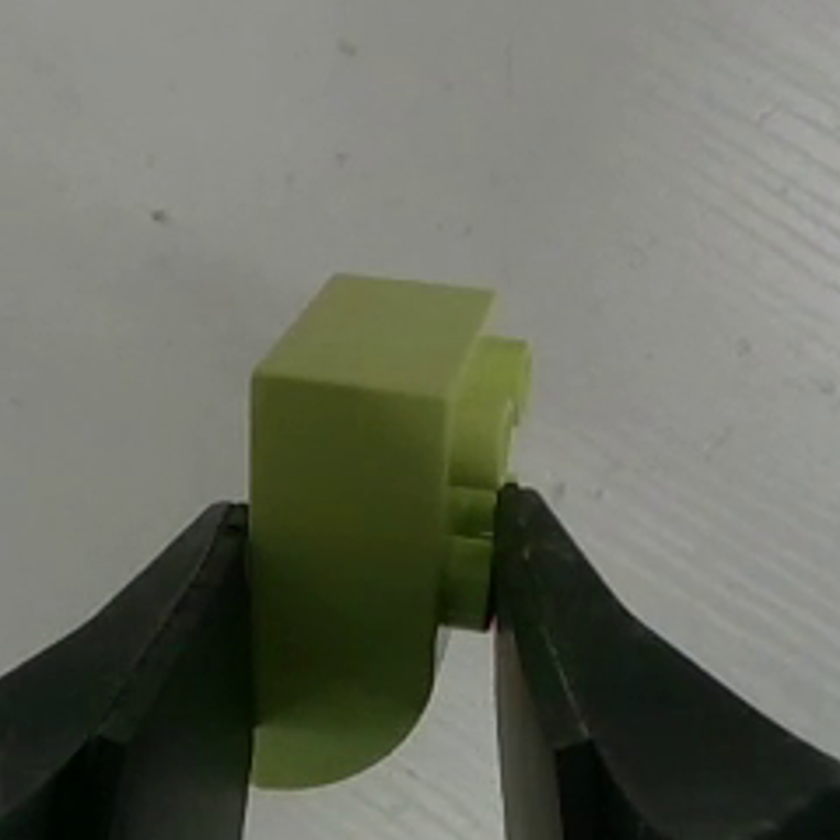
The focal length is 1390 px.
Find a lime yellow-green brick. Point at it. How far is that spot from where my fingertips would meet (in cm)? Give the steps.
Where the fingertips would meet: pixel (378, 525), depth ≈ 14.9 cm
Lime yellow-green brick: pixel (386, 404), depth ≈ 12.9 cm
Forward = object depth − fingertip depth = 12.9 − 14.9 = -2.0 cm
Right of the fingertips ≈ 0.1 cm
Down from the fingertips ≈ -1.4 cm
Distance = √(forward² + right² + down²) = √((-2.0)² + 0.1² + (-1.4)²) = 2.4 cm
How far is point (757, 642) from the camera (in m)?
0.255
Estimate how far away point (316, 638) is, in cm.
13.9
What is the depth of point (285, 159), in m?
0.266
